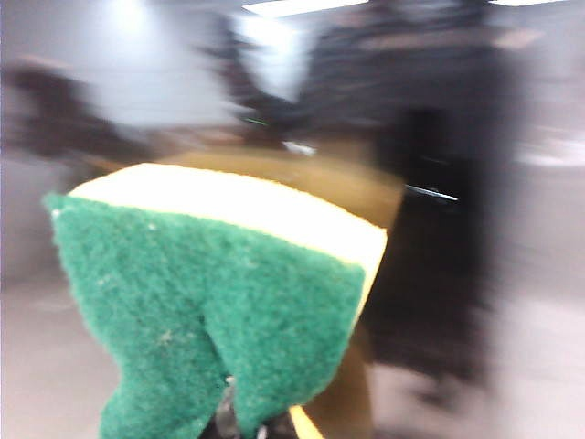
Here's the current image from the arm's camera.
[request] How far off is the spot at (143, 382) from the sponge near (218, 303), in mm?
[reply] around 33 mm
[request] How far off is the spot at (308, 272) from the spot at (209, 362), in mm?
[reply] around 35 mm
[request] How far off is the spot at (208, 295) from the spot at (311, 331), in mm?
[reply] around 25 mm
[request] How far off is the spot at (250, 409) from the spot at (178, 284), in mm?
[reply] around 32 mm
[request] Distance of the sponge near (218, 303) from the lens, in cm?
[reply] around 9.5 cm
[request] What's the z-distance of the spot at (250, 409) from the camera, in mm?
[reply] around 90 mm
